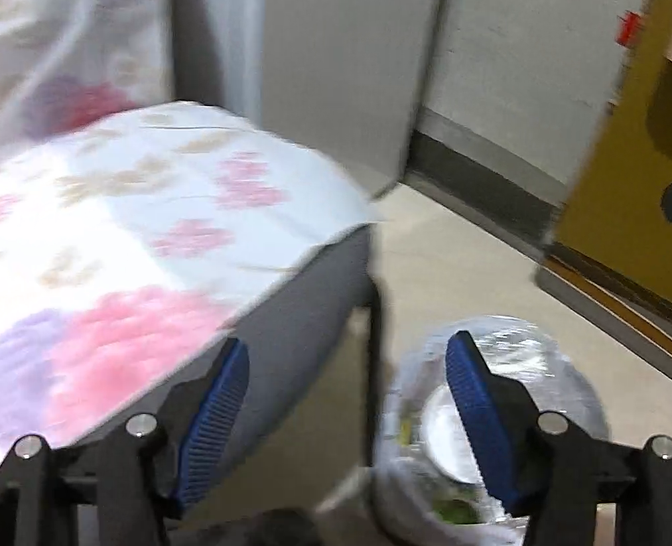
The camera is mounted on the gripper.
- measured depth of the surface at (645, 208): 67.2 centimetres
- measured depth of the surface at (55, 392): 16.1 centimetres
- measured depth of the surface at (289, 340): 20.6 centimetres
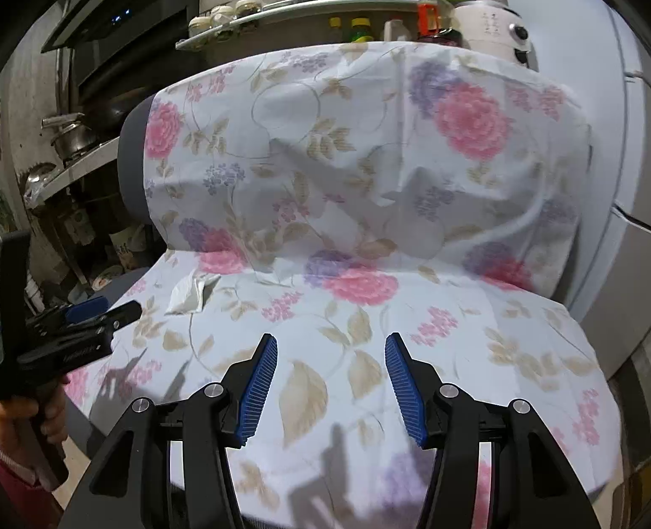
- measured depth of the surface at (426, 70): 25.8 centimetres
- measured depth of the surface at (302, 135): 30.7 centimetres
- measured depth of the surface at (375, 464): 15.4 centimetres
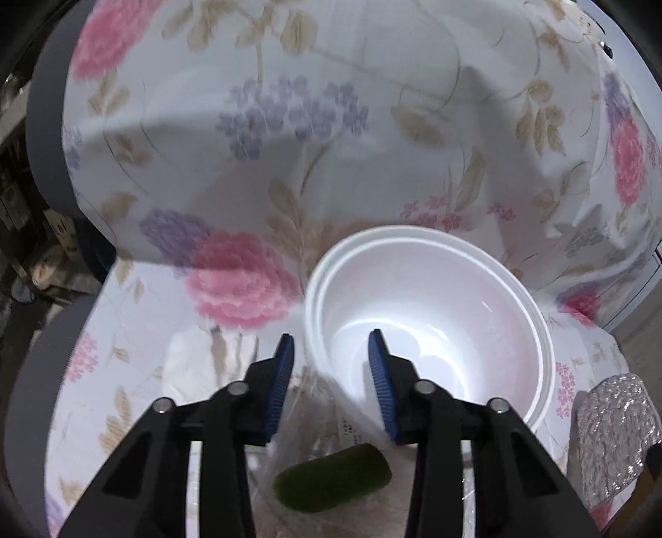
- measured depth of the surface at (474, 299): 15.9 centimetres
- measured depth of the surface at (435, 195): 14.5 centimetres
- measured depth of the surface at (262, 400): 7.3 centimetres
